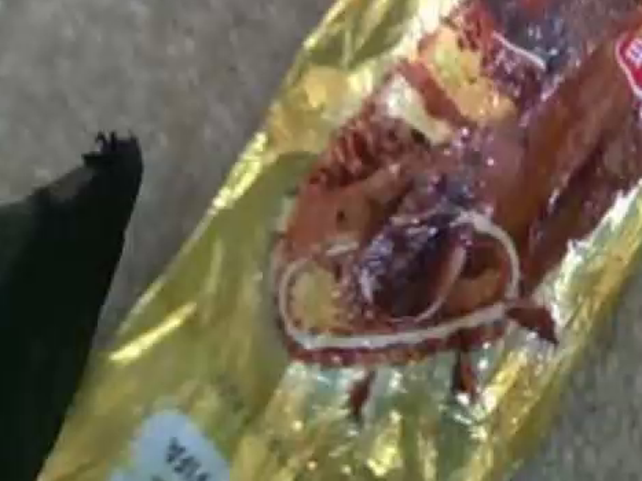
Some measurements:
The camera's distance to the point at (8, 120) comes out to 0.132 m.
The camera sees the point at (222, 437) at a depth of 0.117 m.
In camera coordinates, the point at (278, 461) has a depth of 0.118 m.
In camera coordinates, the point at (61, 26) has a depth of 0.133 m.
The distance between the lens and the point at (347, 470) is 0.118 m.
